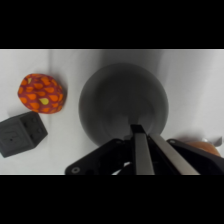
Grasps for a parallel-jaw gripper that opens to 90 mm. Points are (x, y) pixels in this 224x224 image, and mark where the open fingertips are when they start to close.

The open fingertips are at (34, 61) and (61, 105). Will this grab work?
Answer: No

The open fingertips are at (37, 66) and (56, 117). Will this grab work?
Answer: Yes

